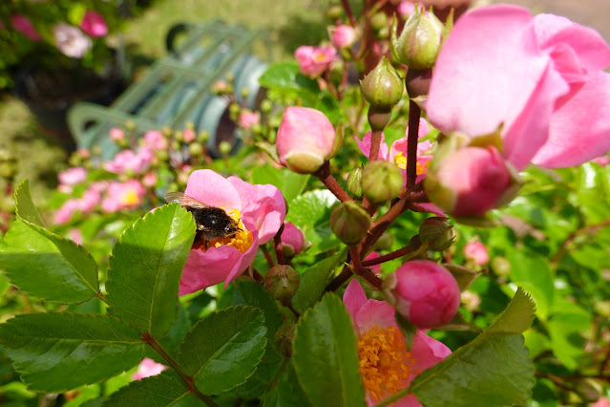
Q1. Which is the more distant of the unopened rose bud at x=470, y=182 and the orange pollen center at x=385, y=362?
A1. The orange pollen center.

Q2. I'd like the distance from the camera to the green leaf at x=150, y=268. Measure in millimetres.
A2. 119 mm.

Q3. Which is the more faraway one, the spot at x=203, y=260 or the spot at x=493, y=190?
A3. The spot at x=203, y=260.

